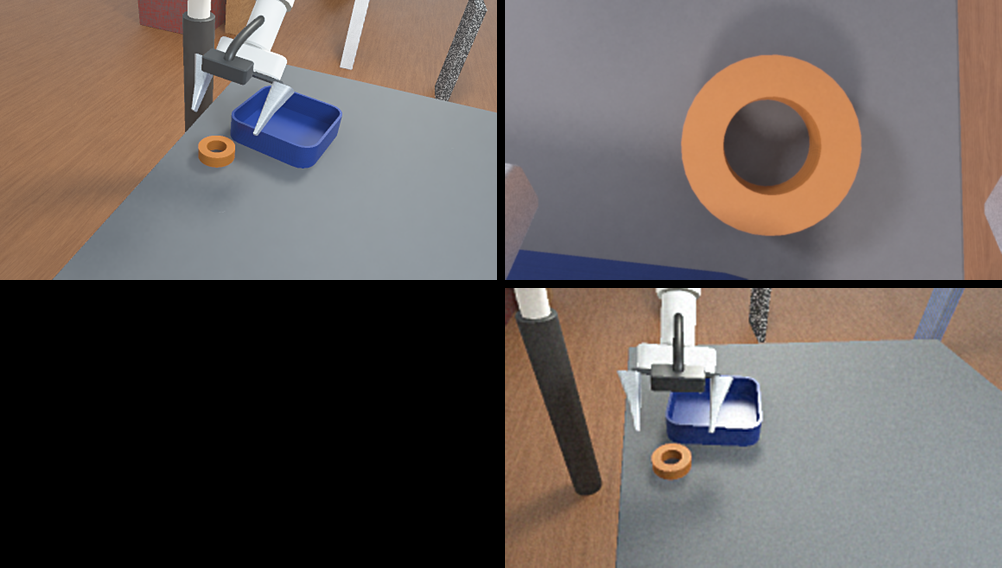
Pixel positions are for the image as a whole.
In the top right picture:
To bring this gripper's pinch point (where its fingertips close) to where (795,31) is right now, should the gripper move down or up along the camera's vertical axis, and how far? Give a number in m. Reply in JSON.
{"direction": "up", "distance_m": 0.050}

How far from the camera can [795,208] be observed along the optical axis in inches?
5.30

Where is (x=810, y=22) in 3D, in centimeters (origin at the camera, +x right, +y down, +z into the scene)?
(2.1, -4.3, 15.1)

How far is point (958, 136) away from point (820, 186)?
0.206 ft

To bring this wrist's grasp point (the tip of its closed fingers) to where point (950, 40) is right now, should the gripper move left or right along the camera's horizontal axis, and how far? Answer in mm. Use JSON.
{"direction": "right", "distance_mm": 73}

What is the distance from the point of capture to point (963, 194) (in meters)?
0.787

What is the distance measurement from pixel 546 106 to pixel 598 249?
0.054 metres

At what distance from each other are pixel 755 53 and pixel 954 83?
0.076 meters

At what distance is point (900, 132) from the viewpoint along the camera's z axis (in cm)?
15.5

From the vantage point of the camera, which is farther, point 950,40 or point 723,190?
point 950,40

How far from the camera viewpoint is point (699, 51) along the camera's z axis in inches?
5.87

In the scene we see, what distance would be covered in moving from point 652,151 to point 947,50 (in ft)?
0.381

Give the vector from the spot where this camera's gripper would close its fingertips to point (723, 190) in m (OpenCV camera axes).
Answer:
(-0.011, 0.006, 0.044)

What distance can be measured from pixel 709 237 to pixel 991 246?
2.685 feet

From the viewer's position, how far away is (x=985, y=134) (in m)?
0.785

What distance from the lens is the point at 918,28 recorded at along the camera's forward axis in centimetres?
15.4

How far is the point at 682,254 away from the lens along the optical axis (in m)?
0.152

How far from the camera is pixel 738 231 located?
0.153 m

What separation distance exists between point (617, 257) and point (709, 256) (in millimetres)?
33

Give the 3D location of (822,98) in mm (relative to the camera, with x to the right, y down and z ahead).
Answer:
(23, -13, 133)

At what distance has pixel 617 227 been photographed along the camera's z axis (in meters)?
0.150

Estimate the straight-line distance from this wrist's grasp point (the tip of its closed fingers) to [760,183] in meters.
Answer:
0.064

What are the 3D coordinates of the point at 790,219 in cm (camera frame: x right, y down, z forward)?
(1.2, 2.6, 13.5)
